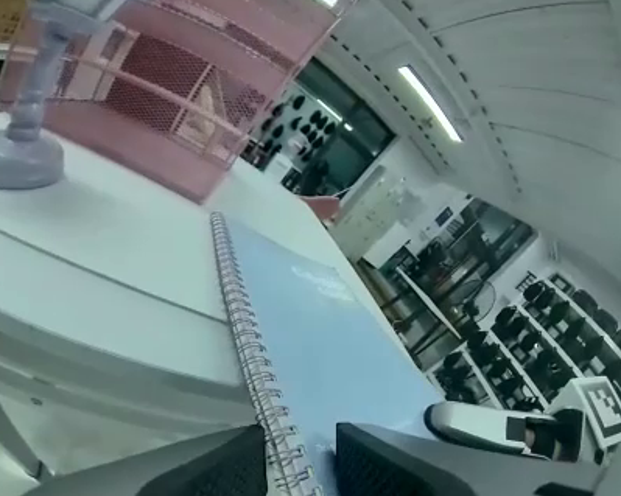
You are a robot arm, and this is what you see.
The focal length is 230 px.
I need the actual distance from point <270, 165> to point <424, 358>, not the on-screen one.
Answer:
~390 cm
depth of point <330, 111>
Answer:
~434 cm
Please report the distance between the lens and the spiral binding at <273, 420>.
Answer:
~8 cm
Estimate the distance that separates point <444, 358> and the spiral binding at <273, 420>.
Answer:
~303 cm
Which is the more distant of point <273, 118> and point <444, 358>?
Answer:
point <273, 118>
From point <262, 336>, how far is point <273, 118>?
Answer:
~476 cm
